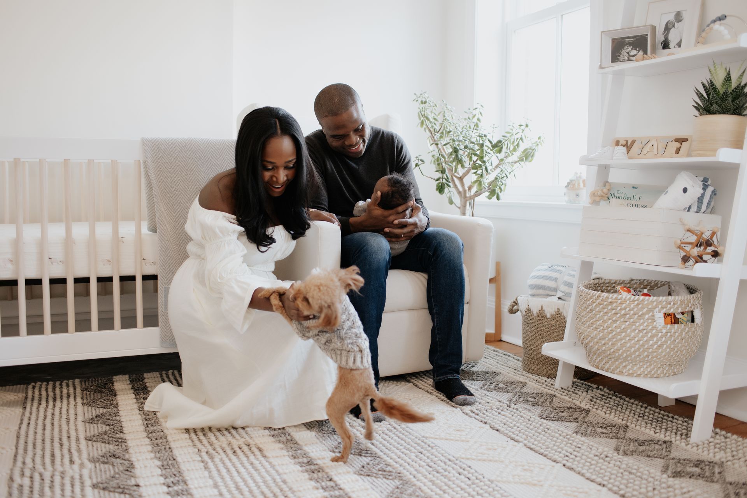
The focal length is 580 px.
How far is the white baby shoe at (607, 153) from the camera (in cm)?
177.1
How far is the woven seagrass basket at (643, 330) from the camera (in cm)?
161.7
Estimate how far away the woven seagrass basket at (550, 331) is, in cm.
206.1
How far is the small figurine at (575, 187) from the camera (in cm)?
243.2
